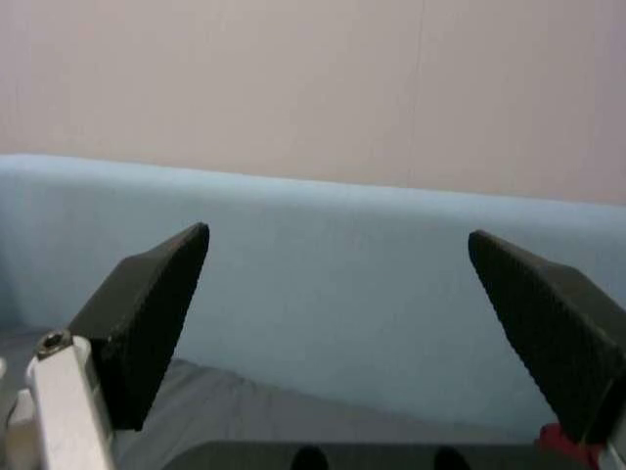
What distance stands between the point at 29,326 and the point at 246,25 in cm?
53.3

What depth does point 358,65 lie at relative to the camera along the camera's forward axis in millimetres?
487

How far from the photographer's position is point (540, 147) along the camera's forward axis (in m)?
0.456

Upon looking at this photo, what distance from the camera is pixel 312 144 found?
1.688ft

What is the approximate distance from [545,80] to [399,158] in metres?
0.214

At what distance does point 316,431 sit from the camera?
416 millimetres

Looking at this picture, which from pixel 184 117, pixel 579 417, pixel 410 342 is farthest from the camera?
pixel 184 117

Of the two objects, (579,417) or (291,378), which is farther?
(291,378)

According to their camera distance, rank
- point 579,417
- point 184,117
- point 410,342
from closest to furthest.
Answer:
point 579,417 < point 410,342 < point 184,117

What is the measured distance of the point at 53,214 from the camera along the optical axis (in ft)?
1.631

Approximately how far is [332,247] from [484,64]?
0.999 ft

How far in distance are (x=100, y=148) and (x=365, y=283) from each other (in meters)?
0.530

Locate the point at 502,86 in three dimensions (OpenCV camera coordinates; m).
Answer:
(0.280, -0.165, 0.455)

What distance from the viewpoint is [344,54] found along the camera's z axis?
1.605 feet

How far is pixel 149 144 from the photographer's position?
0.572 metres

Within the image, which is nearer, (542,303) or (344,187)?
(542,303)

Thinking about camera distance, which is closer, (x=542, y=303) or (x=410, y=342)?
(x=542, y=303)

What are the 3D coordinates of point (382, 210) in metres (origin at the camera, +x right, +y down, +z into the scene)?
(0.090, -0.026, 0.387)

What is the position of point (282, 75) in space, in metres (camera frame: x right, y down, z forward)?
(-0.044, -0.197, 0.510)

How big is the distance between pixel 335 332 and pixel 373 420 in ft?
0.340

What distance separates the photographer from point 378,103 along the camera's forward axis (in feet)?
1.601

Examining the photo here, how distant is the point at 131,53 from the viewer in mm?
554

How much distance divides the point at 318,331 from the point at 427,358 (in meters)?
0.140
